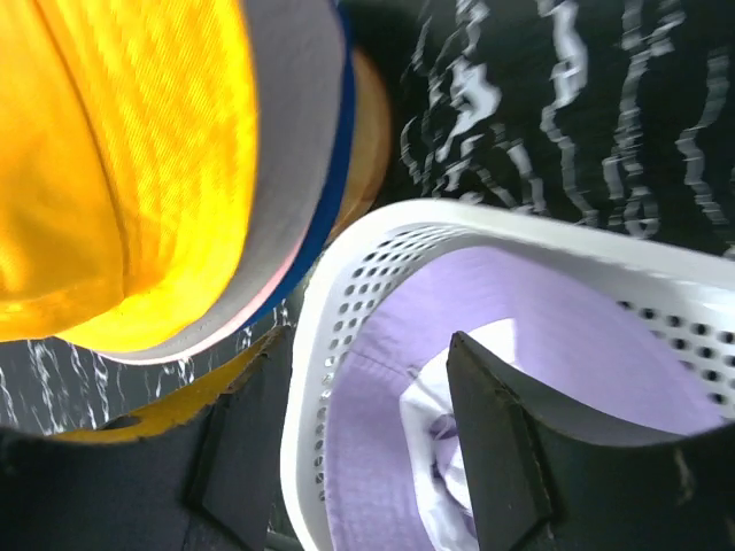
<question>Work out how far the point at 476,505 is from the camera's viewpoint. Answer in metres.</question>
<answer>0.11 m</answer>
<question>depth from camera for the white basket at 517,230
Answer in metres.</question>
<answer>0.18 m</answer>
